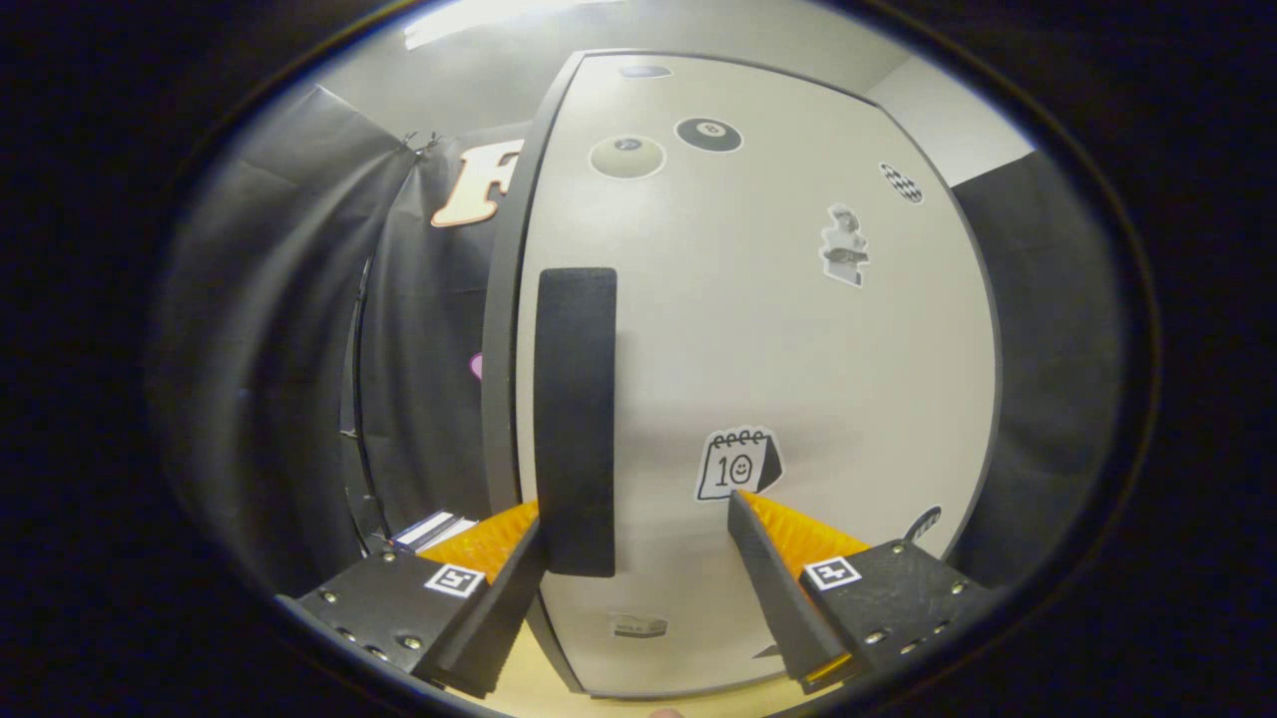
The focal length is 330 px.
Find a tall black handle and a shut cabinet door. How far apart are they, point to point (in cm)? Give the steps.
Tall black handle: at (576, 419), depth ≈ 11.4 cm
Shut cabinet door: at (798, 348), depth ≈ 15.6 cm
Gap across the image ≈ 10.9 cm
Depth gap = 15.6 - 11.4 = 4.2 cm
Distance = √(gap across the image² + depth gap²) = √(10.9² + 4.2²) = 11.7 cm
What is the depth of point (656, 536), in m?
0.150
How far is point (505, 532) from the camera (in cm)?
10.5
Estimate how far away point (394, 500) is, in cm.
56.1
